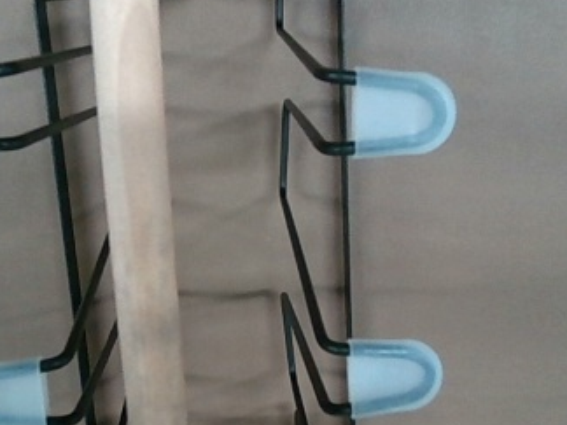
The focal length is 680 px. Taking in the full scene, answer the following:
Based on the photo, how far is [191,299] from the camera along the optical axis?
0.322m

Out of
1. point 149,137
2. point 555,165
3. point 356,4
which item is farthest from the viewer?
point 555,165

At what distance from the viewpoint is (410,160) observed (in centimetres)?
31.3

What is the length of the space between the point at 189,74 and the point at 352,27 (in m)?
0.074

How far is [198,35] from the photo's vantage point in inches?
11.62

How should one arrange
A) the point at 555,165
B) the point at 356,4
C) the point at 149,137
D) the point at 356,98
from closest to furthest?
the point at 149,137, the point at 356,98, the point at 356,4, the point at 555,165

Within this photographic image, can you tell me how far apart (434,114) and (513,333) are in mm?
205

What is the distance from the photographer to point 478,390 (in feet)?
1.116

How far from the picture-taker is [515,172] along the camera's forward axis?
0.316 meters

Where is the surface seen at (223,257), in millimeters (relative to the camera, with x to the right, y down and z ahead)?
(-29, 21, 318)

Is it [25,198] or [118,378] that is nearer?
[25,198]

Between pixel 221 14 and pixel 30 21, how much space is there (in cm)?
8.4

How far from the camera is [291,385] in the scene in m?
0.335

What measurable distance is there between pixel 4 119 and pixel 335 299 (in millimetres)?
174

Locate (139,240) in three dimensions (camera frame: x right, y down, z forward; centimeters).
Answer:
(-2.8, 0.6, 13.1)

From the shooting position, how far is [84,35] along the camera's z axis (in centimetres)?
29.3

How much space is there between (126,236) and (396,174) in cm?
20.1

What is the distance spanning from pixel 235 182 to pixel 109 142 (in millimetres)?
183

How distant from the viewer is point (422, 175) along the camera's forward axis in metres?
0.314

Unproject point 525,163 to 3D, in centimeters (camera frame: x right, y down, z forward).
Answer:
(11.0, -2.2, 31.6)

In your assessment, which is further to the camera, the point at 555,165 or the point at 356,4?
the point at 555,165

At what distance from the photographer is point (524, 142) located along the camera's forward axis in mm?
313
